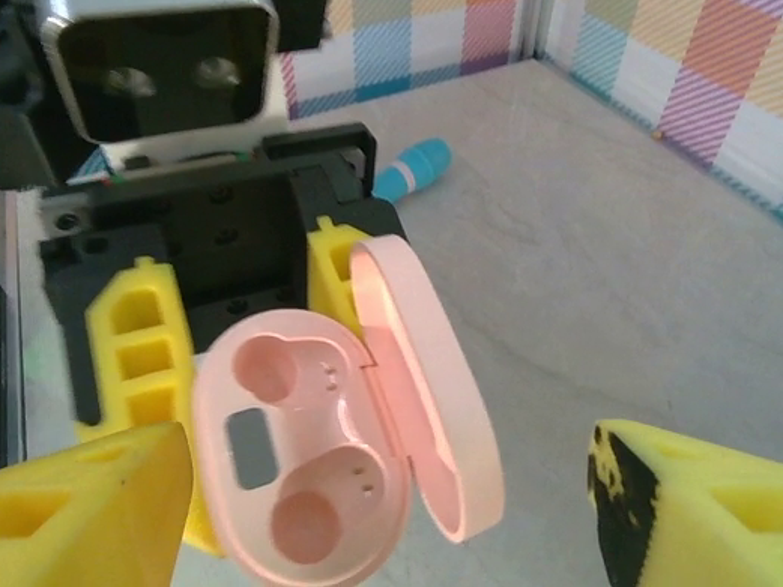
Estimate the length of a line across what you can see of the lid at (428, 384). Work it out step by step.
Real size ≈ 5.4 cm
Edges: (376, 237), (480, 530)
Size in pixels = √((480 - 376)² + (530 - 237)²) = 311 px
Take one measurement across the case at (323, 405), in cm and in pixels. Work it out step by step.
Real size ≈ 5.5 cm
Edges: (285, 310), (386, 557)
Size in pixels = √((386 - 285)² + (557 - 310)²) = 267 px
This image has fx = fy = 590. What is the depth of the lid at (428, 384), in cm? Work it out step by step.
Distance = focal length × real size / size in pixels = 590 × 5.4 / 311 = 10.2 cm
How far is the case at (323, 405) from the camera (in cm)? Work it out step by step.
Distance = focal length × real size / size in pixels = 590 × 5.5 / 267 = 12.2 cm
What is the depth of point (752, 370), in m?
0.471
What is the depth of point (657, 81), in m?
0.728
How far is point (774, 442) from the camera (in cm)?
42.6
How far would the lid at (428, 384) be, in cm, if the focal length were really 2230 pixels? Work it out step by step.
Distance = focal length × real size / size in pixels = 2230 × 5.4 / 311 = 38.7 cm
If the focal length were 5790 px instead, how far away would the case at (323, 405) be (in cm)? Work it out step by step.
Distance = focal length × real size / size in pixels = 5790 × 5.5 / 267 = 119.3 cm
